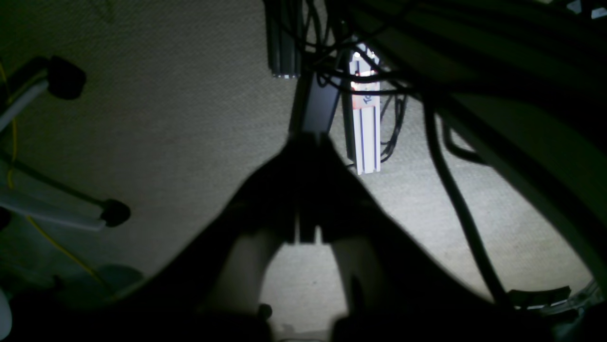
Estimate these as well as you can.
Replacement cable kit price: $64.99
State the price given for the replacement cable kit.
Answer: $64.99
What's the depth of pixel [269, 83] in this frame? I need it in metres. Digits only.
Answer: 0.69
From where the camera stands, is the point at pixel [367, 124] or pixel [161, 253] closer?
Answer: point at pixel [367, 124]
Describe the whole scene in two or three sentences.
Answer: A grey floor is seen in dim, uneven light, with a large dark silhouette rising from the bottom centre. Black cables hang and loop across the top and right, around some dark bars and a bright silvery strip. On the left are pale, tube-like legs with black ends, along with a thin yellow cable.
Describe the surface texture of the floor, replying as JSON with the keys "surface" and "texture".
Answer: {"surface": "floor", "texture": "fine-grained and carpet-like"}
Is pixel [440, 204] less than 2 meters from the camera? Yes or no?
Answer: Yes.
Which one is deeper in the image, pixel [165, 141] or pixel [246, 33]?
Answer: pixel [165, 141]
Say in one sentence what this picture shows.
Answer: It shows a dimly lit grey floor with black cables, dark bars, a shiny metallic strip and pale legs with black ends around a dark shape in the foreground.
